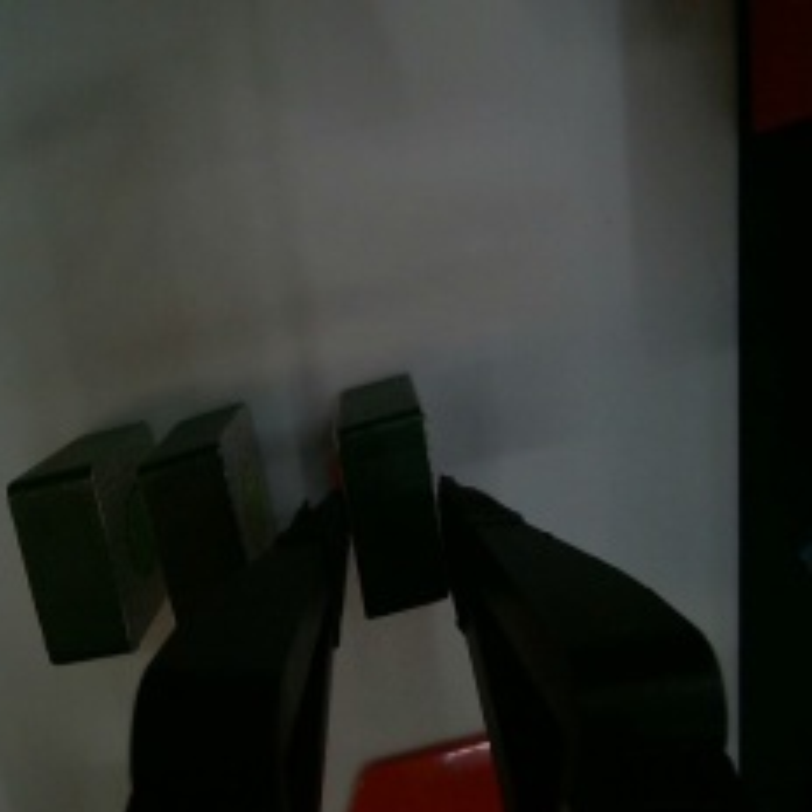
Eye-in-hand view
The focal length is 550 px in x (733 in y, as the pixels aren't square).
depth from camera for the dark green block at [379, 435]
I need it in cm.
13.0

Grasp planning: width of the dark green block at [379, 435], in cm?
2.1

